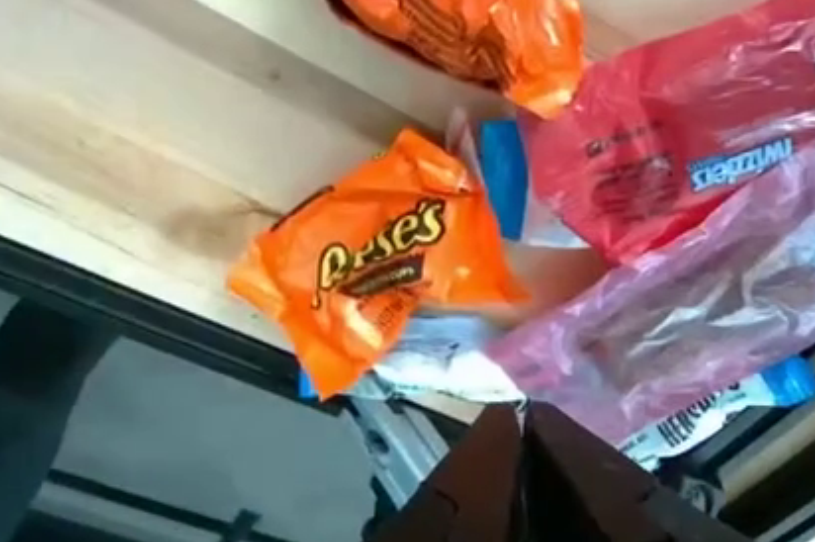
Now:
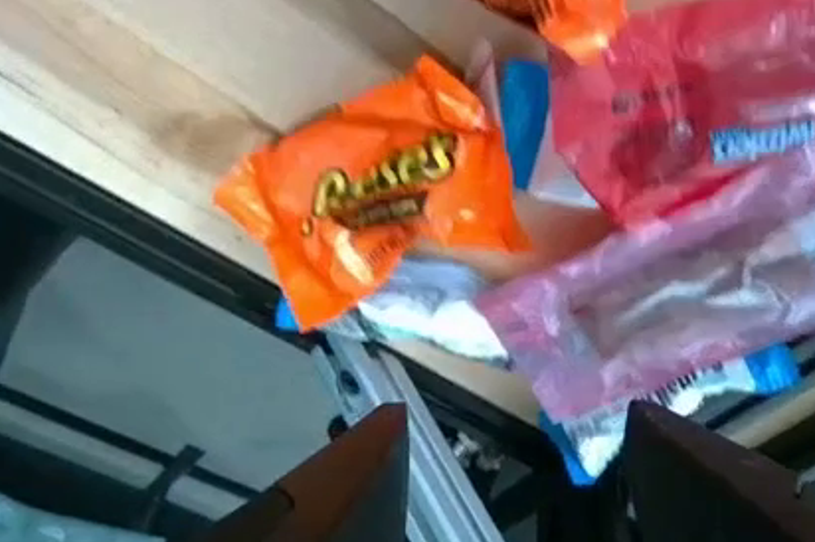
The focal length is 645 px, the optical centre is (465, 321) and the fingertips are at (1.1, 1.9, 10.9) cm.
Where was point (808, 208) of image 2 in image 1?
[796, 222]
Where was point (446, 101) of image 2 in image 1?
[429, 169]
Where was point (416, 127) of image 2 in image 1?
[404, 197]
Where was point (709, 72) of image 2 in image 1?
[676, 107]
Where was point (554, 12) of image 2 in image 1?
[516, 77]
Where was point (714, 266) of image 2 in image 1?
[713, 289]
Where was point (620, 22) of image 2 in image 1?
[581, 75]
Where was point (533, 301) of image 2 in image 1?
[542, 343]
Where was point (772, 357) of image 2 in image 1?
[788, 368]
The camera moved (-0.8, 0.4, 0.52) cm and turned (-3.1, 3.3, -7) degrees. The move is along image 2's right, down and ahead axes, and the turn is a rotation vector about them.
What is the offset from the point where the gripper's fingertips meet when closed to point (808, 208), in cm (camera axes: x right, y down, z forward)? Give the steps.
Same point in image 1: (796, 222)
Lens distortion: small
With the camera's turn undone = (796, 222) rotated by (3.1, -3.3, 7) degrees = (764, 228)
Shift in x = 764 - 808 = -44 px
Pixels from centre = 764 - 465 = 299 px
Depth = (focal length × move right - pixels from centre × move ahead) / shift = (645 × (-0.8) - 299 × 0.52) / (-44) = (-516 - 155.48) / (-44) = -671.48 / (-44) = 15.3 cm
Right of the camera = (x - centre x) × depth / focal length = (808 - 465) × 15.3 / 645 = 8.1 cm
Down from the camera = (y - centre y) × depth / focal length = (208 - 321) × 15.3 / 645 = -2.7 cm
Offset = (right, down, depth) - fingertips = (8.1, -2.7, 15.3) - (1.1, 1.9, 10.9) = (7.0, -4.6, 4.4) cm
Would closing now pinch that exact spot? no
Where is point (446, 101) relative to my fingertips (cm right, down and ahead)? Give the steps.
Same point in image 1: (429, 169)
Lens distortion: small
With the camera's turn undone = (429, 169) rotated by (3.1, -3.3, 7) degrees = (412, 125)
Shift in x = 412 - 446 = -34 px
Pixels from centre = 412 - 465 = -53 px
Depth = (focal length × move right - pixels from centre × move ahead) / shift = (645 × (-0.8) - (-53) × 0.52) / (-34) = (-516 - (-27.56)) / (-34) = -488.44 / (-34) = 14.4 cm
Right of the camera = (x - centre x) × depth / focal length = (446 - 465) × 14.4 / 645 = -0.4 cm
Down from the camera = (y - centre y) × depth / focal length = (101 - 321) × 14.4 / 645 = -4.9 cm
Offset = (right, down, depth) - fingertips = (-0.4, -4.9, 14.4) - (1.1, 1.9, 10.9) = (-1.5, -6.8, 3.5) cm
Would closing now pinch that exact spot? no
